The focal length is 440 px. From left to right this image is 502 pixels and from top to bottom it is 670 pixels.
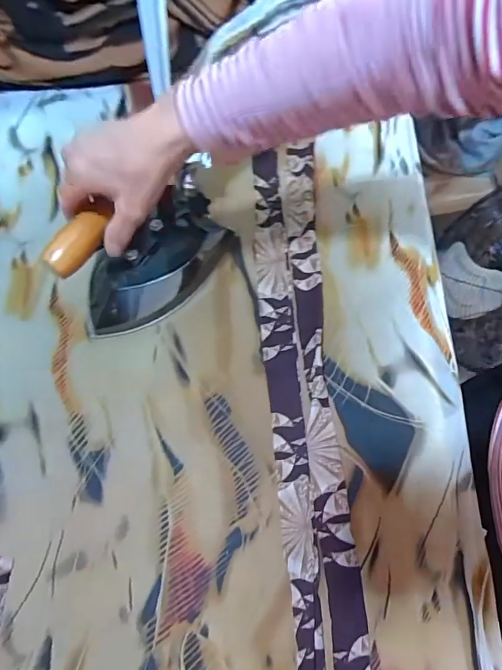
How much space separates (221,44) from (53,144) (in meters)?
0.321

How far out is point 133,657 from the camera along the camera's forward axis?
1.227ft

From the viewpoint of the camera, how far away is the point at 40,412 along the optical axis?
512mm

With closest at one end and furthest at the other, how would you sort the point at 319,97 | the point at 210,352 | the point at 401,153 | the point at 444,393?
the point at 319,97 → the point at 444,393 → the point at 210,352 → the point at 401,153

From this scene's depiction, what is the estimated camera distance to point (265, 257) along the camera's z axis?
0.558m

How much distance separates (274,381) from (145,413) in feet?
0.477

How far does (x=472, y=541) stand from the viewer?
383 millimetres

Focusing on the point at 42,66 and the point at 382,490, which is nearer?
the point at 382,490

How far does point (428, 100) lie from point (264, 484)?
13.79 inches

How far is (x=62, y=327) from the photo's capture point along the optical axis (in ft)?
1.833

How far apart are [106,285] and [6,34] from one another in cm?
39.8

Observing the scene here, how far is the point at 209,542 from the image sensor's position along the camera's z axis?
1.363 feet

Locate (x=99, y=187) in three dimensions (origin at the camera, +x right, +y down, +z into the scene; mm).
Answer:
(-123, -114, 417)

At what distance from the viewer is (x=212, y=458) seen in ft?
1.497

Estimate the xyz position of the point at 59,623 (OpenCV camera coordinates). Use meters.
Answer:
(-0.186, 0.285, 0.401)

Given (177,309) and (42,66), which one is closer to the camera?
(177,309)

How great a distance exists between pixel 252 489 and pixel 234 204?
35.3cm

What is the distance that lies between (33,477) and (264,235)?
382mm

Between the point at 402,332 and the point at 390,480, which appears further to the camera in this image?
the point at 402,332

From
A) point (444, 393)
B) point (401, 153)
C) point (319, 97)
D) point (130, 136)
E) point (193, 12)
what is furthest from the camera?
point (193, 12)

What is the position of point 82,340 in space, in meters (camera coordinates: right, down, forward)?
(-0.192, 0.017, 0.544)

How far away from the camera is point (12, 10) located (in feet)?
2.305

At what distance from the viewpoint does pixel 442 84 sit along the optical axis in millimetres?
323
